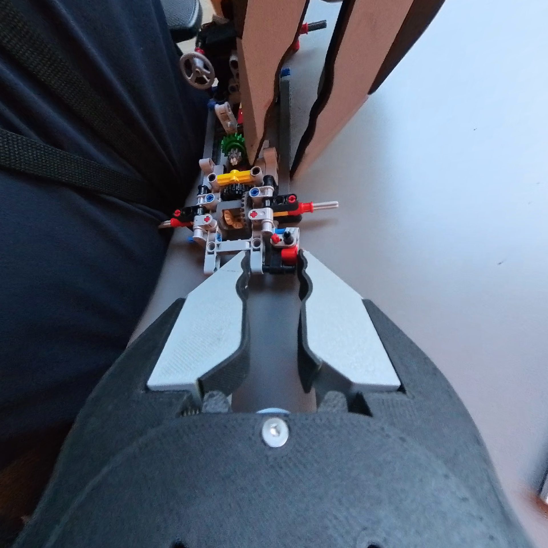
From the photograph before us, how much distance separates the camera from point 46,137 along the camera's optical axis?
0.362ft

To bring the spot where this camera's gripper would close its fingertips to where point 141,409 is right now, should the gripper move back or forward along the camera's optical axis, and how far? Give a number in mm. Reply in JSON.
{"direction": "back", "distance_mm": 96}

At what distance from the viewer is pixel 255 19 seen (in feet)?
0.338

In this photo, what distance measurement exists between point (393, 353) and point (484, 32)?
23.4 cm

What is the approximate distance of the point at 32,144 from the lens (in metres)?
0.105

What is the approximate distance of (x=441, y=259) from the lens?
13.1 cm

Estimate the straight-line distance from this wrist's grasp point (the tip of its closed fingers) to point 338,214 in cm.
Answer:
5.1

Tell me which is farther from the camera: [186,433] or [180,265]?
[180,265]

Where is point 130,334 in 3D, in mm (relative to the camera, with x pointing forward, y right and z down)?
(178, -111, 47)

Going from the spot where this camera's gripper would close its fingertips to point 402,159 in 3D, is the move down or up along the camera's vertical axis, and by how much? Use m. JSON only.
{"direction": "up", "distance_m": 0.062}

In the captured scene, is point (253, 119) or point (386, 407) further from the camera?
point (253, 119)

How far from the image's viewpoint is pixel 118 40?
123 millimetres

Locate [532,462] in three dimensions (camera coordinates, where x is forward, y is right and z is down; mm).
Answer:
(99, 112, 81)

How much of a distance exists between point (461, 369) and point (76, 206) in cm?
21.7

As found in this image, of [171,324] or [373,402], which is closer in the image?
[373,402]

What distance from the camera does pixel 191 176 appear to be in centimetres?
19.6

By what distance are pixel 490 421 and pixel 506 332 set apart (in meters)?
0.043

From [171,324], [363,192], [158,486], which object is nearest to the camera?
[158,486]

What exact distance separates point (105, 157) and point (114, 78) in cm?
4.1

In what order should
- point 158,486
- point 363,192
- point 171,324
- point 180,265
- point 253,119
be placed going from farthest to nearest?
point 180,265 > point 363,192 > point 253,119 > point 171,324 > point 158,486

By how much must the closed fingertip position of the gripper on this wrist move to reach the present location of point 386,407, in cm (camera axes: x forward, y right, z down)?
(-9.5, 2.9, 4.8)

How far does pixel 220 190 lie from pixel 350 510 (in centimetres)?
16.5

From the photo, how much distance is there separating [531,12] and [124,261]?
0.315 m

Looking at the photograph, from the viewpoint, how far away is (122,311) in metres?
0.163

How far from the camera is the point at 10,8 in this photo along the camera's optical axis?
91 millimetres

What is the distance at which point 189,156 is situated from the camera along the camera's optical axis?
0.188 m

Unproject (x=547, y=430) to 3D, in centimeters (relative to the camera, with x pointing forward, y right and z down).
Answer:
(10.1, 11.9, 6.8)
